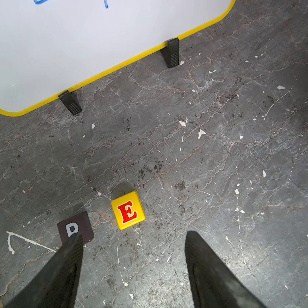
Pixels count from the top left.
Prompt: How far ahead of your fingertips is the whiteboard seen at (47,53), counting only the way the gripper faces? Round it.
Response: about 13cm

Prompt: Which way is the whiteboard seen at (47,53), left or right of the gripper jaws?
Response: left

